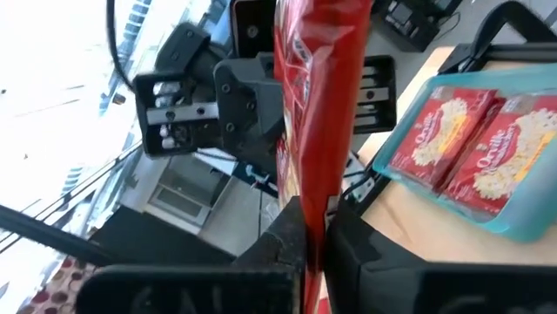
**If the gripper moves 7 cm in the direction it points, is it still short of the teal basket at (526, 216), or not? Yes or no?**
yes

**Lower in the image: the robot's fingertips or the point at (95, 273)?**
the point at (95, 273)

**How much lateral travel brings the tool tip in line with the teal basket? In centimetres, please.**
right by 22.7

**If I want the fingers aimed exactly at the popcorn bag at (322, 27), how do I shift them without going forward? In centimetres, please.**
right by 0.1, then up by 6.2

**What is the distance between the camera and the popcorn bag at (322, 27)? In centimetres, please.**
7.3

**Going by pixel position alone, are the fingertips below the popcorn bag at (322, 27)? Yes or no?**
yes

